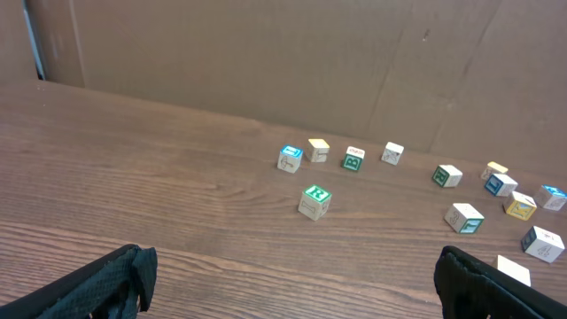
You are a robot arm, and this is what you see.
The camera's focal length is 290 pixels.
Input: From the camera's view, which side of the blue-lettered cube at pixel x=290, y=153 should you push, right or left, to slide it away from the pale cube at pixel x=463, y=217? Format: JSON
Output: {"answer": "right"}
Input: If the picture were rotated 90 degrees to the left, would the pale cube at pixel x=463, y=217 sit above or below the blue-lettered cube at pixel x=290, y=153? Format: JSON
Output: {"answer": "above"}
